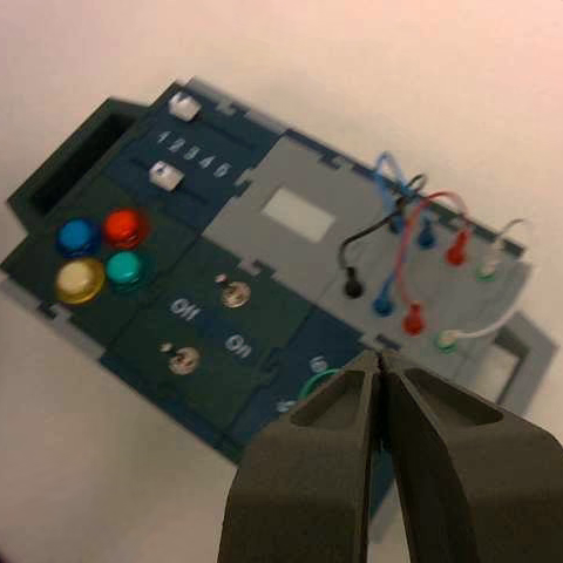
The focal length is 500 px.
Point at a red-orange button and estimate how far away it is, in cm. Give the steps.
Position in the image: (124, 228)
Opposite edges: (125, 209), (125, 248)
Apparent size = 248 - 209 = 39 px
Actual size: about 2.7 cm
Distance from the camera = focal length * actual size / apparent size = 500 * 2.7 / 39 = 34.6 cm
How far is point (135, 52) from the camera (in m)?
0.540
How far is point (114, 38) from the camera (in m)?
0.549
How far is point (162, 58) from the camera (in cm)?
53.4
